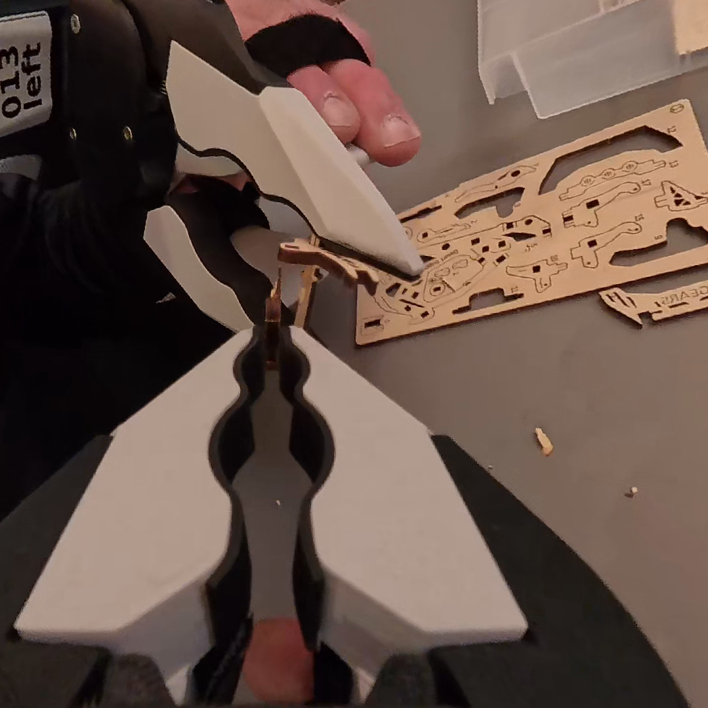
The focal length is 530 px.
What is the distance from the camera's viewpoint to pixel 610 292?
25.0 cm

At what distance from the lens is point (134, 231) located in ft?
0.672

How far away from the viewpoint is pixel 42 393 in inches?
12.71

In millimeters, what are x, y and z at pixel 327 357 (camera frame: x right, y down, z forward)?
(-7, 1, 118)

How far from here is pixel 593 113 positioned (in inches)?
11.94

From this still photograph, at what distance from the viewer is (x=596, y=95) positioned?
11.91 inches

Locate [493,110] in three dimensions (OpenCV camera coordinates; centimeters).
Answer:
(7.7, -14.1, 33.8)

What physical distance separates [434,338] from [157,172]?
156 millimetres

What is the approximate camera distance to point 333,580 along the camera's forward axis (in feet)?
0.225

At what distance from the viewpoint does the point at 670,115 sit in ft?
0.909

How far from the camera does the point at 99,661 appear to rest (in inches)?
2.14

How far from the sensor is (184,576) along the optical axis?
0.213ft

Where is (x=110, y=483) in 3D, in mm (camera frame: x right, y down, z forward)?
(-39, 21, 77)
